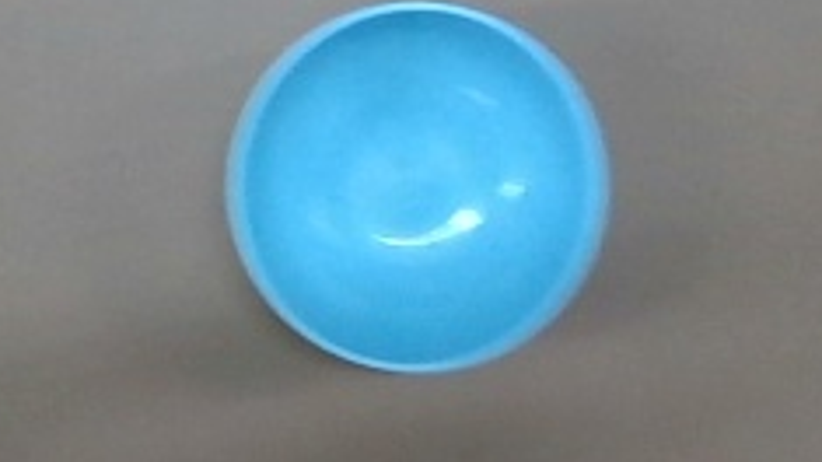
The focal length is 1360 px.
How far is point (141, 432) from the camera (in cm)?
55.3
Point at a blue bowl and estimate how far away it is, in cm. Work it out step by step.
Pixel: (417, 162)
Edges: (229, 187), (606, 187)
Apparent span = 606 - 229 = 377 px
Actual span ≈ 13.8 cm
Distance from the camera = focal length × actual span / apparent span = 1360 × 13.8 / 377 = 49.8 cm
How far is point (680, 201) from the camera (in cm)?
54.9
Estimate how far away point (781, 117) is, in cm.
54.6
